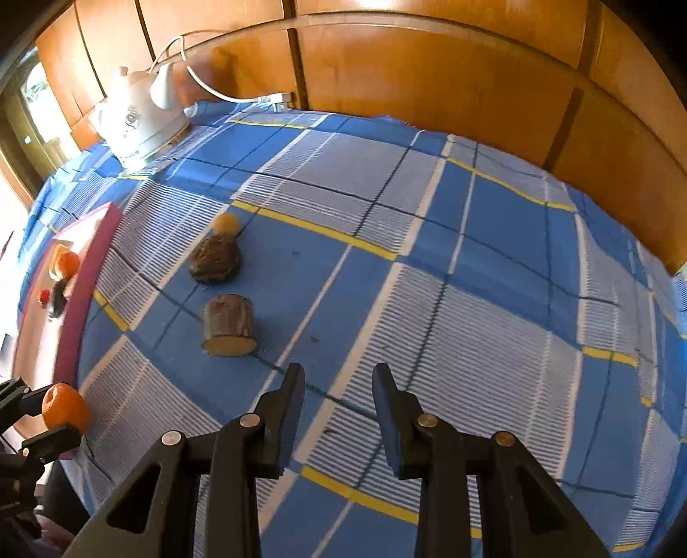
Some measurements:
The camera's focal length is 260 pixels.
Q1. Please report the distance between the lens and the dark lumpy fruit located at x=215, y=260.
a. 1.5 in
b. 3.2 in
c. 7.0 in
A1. c.

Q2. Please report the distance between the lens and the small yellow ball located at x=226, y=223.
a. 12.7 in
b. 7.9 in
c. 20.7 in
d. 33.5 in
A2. b.

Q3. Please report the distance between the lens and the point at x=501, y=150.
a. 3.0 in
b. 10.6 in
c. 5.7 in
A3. b.

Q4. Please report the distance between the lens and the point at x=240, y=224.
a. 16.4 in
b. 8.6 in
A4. b.

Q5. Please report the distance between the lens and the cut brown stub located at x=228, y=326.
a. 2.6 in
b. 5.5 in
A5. b.

